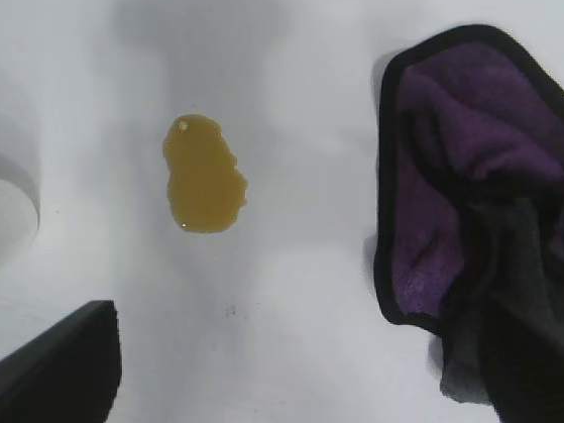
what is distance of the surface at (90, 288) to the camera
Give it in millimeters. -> 333 millimeters.
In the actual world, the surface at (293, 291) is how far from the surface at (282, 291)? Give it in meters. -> 0.007 meters.
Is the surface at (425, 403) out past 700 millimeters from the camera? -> No.
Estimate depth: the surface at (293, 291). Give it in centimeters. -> 29.5 centimeters.
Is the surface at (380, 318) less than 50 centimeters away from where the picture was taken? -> Yes.
